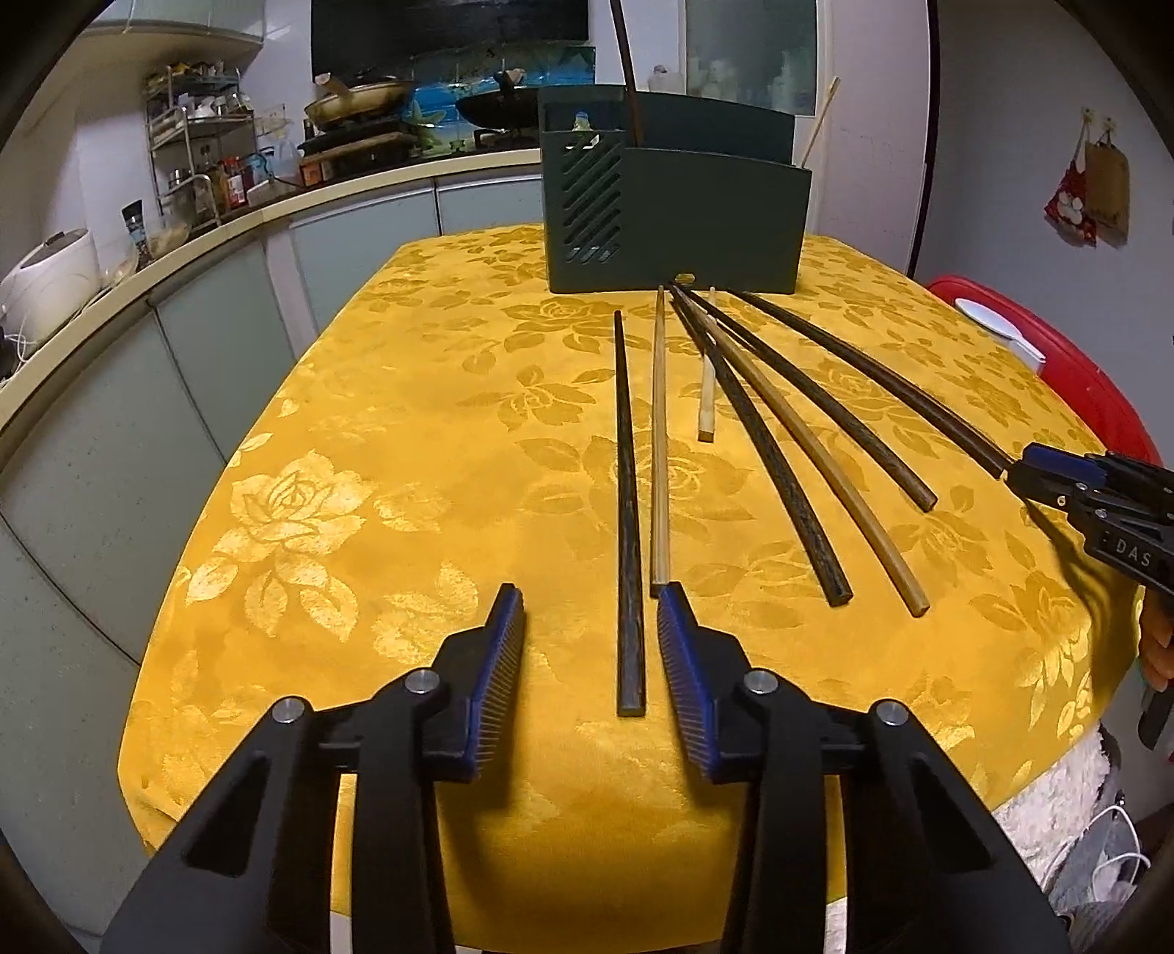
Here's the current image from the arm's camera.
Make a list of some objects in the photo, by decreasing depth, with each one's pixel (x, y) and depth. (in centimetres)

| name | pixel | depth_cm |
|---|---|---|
| gas stove | [354, 149] | 75.5 |
| dark green utensil holder | [713, 194] | 27.3 |
| light wooden chopstick | [706, 409] | 19.7 |
| light wooden chopstick | [660, 565] | 13.7 |

